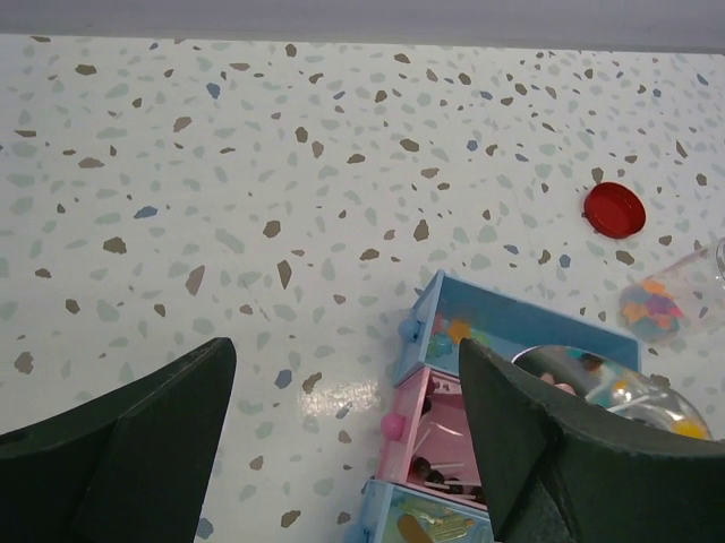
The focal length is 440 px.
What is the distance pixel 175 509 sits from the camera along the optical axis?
10.2 cm

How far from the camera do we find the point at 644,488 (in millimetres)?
51

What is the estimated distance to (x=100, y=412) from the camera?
84mm

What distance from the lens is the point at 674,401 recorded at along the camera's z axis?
211 millimetres

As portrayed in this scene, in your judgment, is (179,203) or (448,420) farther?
(179,203)

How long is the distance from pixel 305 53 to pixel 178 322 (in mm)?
330

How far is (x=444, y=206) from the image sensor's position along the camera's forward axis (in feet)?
1.45

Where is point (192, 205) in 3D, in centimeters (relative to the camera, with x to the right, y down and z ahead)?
(-16.0, -6.3, 39.6)

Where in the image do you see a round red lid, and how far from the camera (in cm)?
(615, 208), 47.5 cm

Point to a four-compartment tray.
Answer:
(532, 311)

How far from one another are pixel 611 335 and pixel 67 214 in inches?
17.90

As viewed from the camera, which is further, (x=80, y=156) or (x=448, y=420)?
(x=80, y=156)

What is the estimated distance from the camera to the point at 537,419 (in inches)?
3.23

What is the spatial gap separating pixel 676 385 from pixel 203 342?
1.390ft

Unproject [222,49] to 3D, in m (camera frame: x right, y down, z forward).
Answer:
(-0.160, -0.245, 0.475)

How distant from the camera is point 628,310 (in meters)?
0.42

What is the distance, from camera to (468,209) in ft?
1.46

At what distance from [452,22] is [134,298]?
0.48 metres

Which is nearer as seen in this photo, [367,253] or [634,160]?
[367,253]
